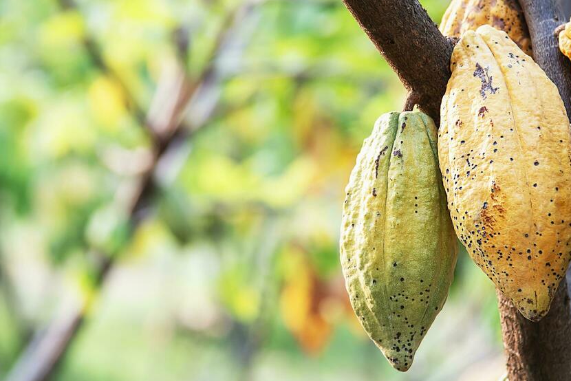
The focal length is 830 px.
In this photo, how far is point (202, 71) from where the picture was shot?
8.52ft

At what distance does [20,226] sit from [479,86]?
620cm

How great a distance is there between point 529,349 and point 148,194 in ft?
6.59

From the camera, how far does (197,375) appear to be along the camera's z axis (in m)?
6.30

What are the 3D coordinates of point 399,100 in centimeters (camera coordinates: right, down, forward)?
(35, -27, 253)

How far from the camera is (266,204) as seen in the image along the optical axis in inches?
114

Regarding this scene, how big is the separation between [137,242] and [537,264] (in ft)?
8.01

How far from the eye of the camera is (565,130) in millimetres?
601

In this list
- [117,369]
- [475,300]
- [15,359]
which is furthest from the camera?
[117,369]

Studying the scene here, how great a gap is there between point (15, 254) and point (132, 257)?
201 inches

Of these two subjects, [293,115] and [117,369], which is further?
[117,369]

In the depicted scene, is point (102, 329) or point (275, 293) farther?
point (102, 329)

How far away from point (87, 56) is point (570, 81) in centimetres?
296

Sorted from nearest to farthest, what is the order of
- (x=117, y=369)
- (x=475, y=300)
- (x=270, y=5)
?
(x=270, y=5)
(x=475, y=300)
(x=117, y=369)

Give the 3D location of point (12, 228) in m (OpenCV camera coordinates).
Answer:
(-2.28, 0.32, 7.01)

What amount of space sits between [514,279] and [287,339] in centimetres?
708

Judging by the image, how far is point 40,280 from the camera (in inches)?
346

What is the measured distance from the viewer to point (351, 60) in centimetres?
227

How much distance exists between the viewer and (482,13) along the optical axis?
2.58 feet

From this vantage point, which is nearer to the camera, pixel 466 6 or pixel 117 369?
pixel 466 6

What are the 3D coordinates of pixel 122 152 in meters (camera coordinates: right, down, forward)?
(-0.55, -0.13, 2.84)

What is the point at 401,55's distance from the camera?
657mm

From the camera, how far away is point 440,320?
20.3 feet
